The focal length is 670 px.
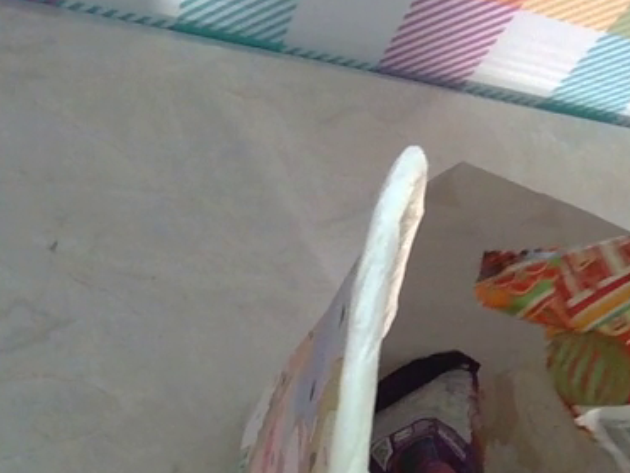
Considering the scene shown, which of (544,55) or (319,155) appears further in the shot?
(544,55)

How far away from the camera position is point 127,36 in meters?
0.513

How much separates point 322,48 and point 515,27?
163 millimetres

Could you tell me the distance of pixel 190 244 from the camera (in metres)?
0.444

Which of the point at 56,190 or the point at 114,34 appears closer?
the point at 56,190

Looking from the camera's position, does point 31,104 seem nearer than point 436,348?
No

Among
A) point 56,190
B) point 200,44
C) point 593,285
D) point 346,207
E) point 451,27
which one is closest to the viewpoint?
point 593,285

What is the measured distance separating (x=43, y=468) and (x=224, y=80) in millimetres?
310

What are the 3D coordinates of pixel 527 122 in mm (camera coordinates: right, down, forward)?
(195, -103, 622)

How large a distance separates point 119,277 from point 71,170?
8.2 centimetres

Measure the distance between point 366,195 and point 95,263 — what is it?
0.208 metres

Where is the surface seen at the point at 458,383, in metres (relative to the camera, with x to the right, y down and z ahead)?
(0.067, 0.069, 0.306)

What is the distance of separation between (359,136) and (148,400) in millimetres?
271

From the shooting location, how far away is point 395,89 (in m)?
0.583

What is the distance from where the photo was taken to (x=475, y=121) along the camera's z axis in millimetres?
597

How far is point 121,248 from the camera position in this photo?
42.6 centimetres

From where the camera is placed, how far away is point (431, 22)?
1.859 ft

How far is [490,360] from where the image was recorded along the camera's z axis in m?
0.326

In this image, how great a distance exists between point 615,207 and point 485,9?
0.212 metres

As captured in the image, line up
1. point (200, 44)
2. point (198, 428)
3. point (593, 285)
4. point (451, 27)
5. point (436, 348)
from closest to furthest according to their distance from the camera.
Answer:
point (593, 285), point (436, 348), point (198, 428), point (200, 44), point (451, 27)

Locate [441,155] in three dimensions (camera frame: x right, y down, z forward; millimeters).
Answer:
(105, -67, 563)

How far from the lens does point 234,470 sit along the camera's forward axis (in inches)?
14.95

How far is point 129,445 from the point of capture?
14.48 inches
